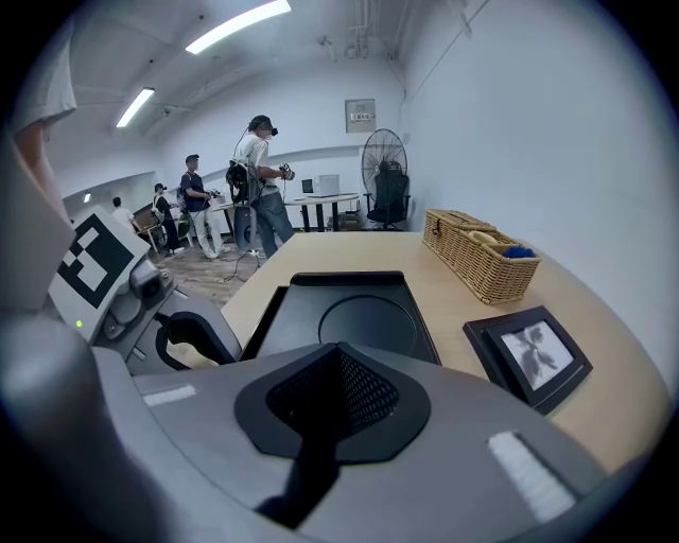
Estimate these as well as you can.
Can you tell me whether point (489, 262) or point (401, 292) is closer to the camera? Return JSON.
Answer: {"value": "point (401, 292)"}
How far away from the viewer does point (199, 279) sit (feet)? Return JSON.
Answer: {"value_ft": 5.7}
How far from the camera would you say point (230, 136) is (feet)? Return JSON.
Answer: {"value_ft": 6.7}
